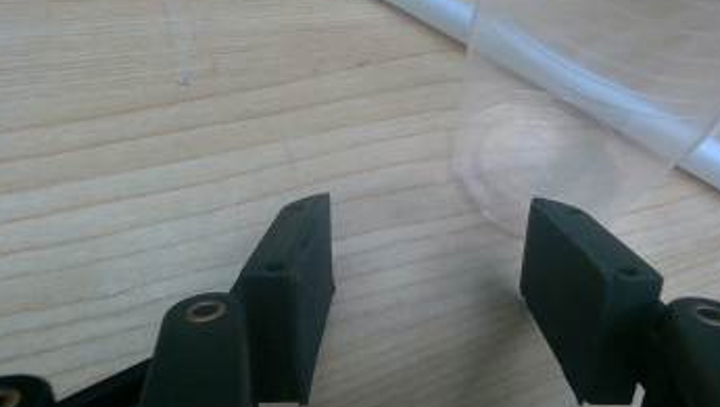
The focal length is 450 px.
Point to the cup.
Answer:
(574, 105)

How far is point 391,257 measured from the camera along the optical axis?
114 millimetres

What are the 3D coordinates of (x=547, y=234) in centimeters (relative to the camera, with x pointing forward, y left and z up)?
(8.5, -3.6, -0.6)

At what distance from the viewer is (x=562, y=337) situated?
0.259ft

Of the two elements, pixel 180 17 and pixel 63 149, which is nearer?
pixel 63 149

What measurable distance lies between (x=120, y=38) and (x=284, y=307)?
0.418 ft

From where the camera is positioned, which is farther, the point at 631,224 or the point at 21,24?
the point at 21,24

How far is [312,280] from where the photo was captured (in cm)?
8.0

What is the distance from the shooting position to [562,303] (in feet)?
0.259

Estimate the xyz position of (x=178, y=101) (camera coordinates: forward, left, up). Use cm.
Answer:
(14.0, 5.4, 3.0)

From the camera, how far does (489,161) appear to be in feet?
0.381

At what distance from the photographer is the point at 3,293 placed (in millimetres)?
108

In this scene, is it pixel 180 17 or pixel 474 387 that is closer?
pixel 474 387

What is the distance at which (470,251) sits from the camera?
0.378 feet

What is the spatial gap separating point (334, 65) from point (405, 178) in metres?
0.049

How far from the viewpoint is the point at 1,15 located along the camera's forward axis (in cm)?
15.8

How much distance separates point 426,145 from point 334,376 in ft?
0.227

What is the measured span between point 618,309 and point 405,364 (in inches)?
1.95
